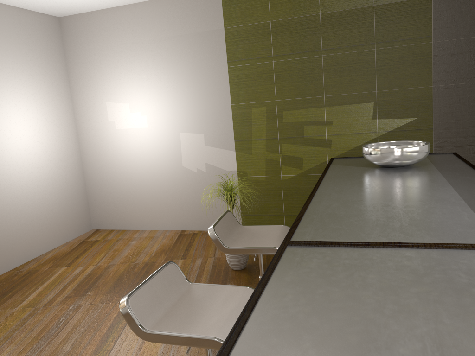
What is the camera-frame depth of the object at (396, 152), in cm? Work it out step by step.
Edge pixels: (363, 155), (429, 151)
Actual size across the line of sight ≈ 32.8 cm
Apparent size = √((429 − 363)² + (155 − 151)²) = 66 px
Focal length ≈ 410 px
Distance from the camera = focal length × actual size / apparent size = 410 × 32.8 / 66 = 203.8 cm
